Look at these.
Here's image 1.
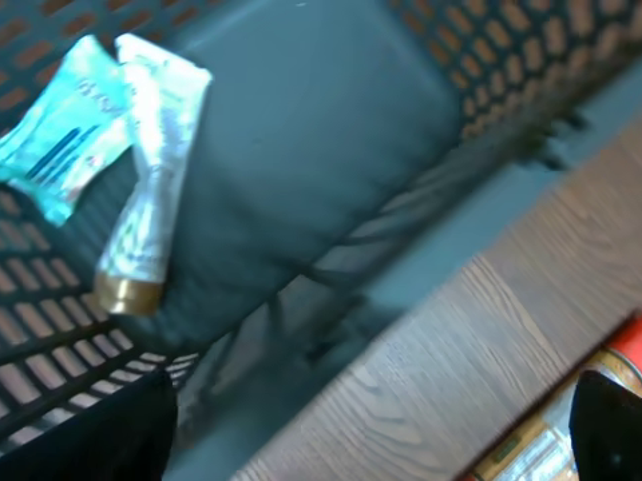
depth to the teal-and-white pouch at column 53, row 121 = 311 mm.
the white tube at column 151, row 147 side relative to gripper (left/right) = Left.
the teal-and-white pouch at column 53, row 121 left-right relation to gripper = Left.
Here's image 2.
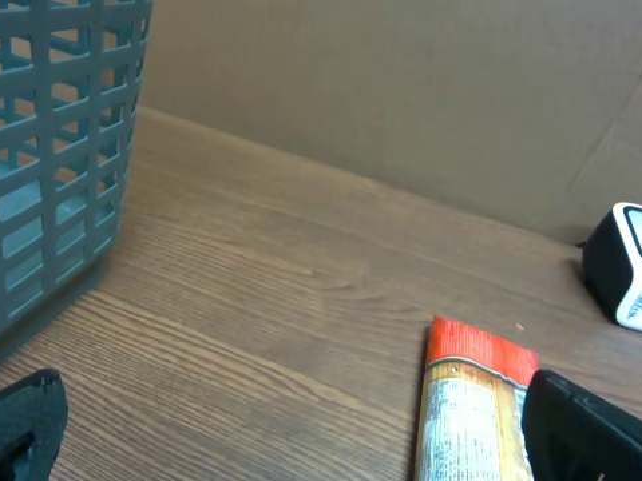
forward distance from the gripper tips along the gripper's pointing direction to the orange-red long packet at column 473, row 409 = 126 mm.
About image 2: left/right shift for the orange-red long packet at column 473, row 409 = 117 mm right.
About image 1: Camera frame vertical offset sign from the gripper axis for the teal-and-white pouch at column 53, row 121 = Up.
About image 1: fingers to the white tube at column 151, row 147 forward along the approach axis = 246 mm.
